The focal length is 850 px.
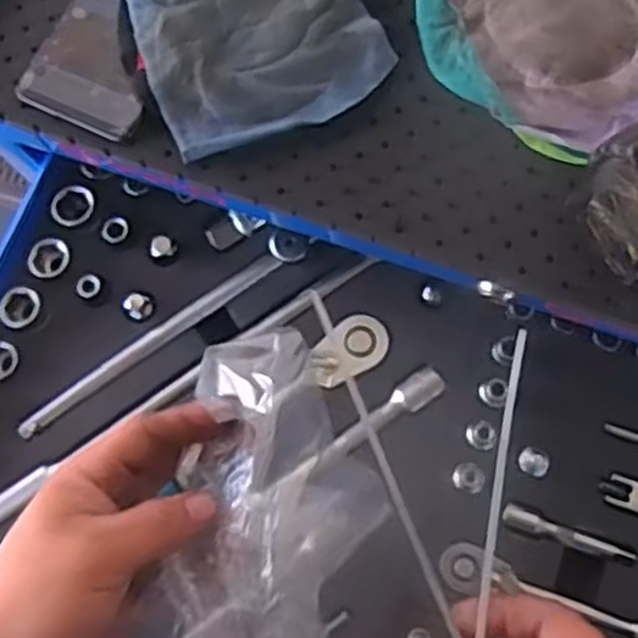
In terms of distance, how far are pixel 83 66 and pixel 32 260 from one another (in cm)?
12.9

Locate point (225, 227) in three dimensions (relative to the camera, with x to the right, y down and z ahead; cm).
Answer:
(-5.9, -5.9, 53.5)

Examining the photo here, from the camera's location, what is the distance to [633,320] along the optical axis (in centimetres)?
42.3

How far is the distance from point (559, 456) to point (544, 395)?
0.035 meters

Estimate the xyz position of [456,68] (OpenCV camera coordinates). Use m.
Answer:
(0.076, -0.138, 0.454)

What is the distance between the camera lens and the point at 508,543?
475 millimetres

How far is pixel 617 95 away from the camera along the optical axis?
0.422 metres

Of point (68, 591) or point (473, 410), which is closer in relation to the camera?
point (68, 591)

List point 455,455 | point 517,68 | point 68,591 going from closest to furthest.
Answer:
point 68,591
point 517,68
point 455,455

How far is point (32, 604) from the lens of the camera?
36.0cm

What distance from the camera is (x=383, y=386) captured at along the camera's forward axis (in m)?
0.505

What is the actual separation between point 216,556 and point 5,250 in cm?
24.9

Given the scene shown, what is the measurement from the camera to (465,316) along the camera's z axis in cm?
51.2

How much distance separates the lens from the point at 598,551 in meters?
0.477

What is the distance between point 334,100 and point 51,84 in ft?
0.526

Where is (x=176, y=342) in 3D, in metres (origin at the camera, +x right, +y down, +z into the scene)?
(-0.086, 0.013, 0.524)

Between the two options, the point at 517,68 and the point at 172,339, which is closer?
the point at 517,68

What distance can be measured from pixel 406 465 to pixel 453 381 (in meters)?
0.057

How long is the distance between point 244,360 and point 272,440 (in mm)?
50

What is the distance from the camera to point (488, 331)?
0.508 m

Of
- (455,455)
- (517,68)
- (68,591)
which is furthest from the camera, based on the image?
(455,455)

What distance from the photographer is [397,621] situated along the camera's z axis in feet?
1.519
